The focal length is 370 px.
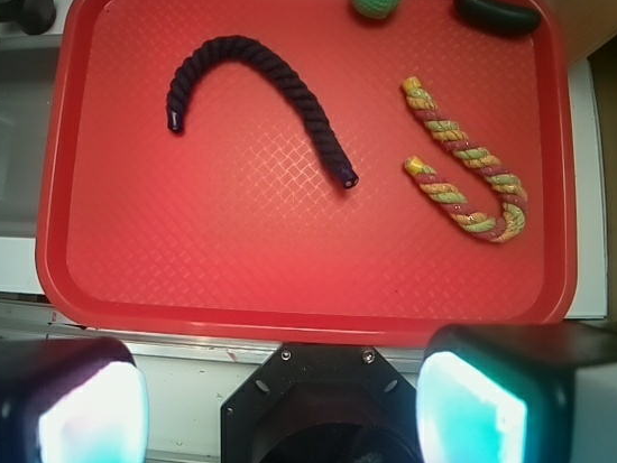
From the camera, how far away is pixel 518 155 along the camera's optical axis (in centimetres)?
29.7

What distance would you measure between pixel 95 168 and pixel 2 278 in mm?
123

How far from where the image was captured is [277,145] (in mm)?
291

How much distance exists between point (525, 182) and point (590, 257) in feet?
0.268

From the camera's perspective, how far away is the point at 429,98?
11.22 inches

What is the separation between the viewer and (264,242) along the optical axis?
0.283 meters

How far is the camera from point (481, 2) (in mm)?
289

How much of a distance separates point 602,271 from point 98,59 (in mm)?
453

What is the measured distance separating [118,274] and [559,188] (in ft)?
1.130

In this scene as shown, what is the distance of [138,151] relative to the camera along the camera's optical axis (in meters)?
0.286

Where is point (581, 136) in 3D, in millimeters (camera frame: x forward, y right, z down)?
(306, 226, -78)

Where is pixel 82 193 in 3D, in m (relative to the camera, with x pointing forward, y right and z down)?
(0.280, -0.182, -0.031)

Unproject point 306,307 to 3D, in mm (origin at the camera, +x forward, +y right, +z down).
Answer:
(281, -1, 57)

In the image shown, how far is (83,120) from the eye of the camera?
286mm

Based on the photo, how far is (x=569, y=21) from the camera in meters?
0.281

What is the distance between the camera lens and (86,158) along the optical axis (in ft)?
0.930

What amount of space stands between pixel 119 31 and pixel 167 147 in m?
0.116

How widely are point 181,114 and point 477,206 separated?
24.1 cm
